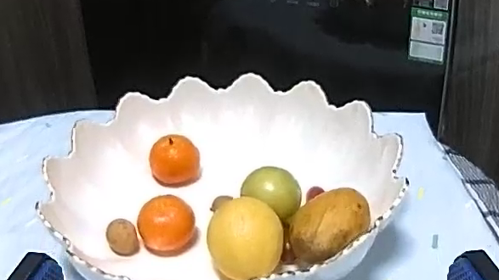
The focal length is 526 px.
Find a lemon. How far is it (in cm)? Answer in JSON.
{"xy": [242, 237], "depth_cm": 34.6}
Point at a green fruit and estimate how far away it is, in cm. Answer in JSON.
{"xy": [272, 193], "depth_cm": 39.5}
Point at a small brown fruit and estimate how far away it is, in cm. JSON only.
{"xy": [120, 234], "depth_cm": 38.3}
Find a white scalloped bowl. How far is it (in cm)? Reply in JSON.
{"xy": [109, 153], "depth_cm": 46.8}
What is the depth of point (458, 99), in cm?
60.5
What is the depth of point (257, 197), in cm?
39.6
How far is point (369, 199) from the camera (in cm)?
40.4
